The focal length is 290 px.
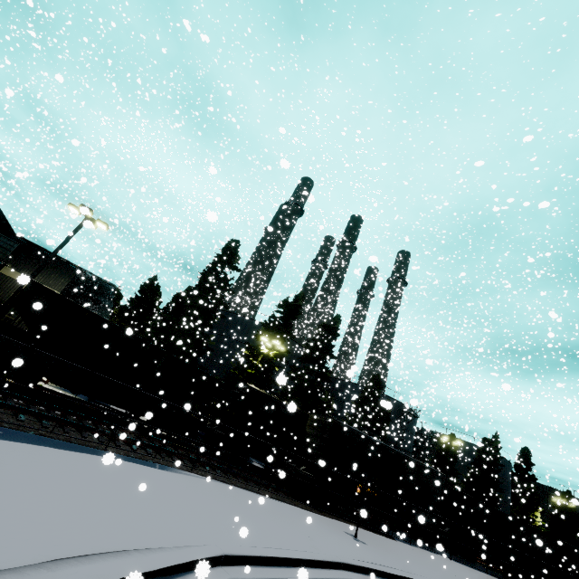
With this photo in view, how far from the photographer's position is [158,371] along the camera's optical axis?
1683 cm

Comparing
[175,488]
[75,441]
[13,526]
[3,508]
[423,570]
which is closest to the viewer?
[13,526]

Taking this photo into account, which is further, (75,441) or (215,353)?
(215,353)

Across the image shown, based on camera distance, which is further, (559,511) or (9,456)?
(559,511)

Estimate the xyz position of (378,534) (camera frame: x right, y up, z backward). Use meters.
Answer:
(5.52, -15.16, -17.94)

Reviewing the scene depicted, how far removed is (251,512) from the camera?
10273 millimetres

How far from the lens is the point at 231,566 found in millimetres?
6289

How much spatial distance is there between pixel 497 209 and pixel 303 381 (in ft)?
85.7

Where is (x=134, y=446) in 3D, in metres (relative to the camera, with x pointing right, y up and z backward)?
(-6.40, -6.47, -11.94)

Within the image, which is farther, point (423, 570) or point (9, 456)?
point (423, 570)

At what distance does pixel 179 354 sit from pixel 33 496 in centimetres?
2380

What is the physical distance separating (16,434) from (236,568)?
821 cm

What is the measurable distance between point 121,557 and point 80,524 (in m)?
1.13

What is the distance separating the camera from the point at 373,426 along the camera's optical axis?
35.2 meters

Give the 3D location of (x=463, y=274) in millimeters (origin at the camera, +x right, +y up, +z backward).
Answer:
(6072, 520, -10094)

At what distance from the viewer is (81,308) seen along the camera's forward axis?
47.0 ft

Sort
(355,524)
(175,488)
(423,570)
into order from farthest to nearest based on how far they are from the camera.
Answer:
(355,524)
(423,570)
(175,488)

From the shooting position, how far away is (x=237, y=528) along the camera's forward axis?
26.5ft

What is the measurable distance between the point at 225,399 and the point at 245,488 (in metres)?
12.1

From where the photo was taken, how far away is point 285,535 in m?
9.41

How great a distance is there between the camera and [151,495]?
771cm

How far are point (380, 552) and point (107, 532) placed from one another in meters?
12.9

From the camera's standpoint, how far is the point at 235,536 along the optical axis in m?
7.45
